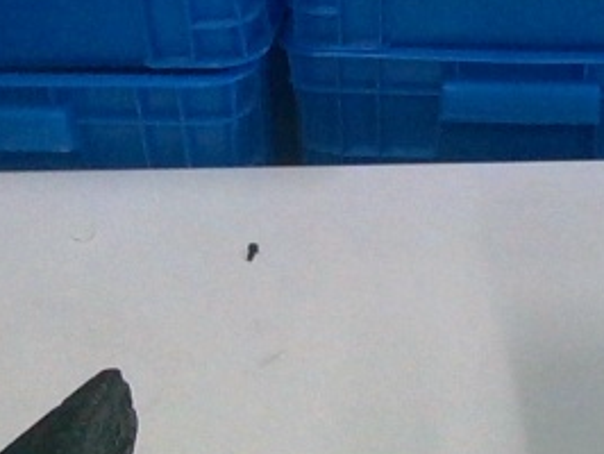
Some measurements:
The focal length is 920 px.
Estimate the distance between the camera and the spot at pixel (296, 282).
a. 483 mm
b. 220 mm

a.

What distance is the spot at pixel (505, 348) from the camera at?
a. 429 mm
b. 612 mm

a.

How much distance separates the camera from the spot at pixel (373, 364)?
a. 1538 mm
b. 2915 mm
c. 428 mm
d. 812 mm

c.

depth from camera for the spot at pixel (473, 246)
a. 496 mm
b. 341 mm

a.

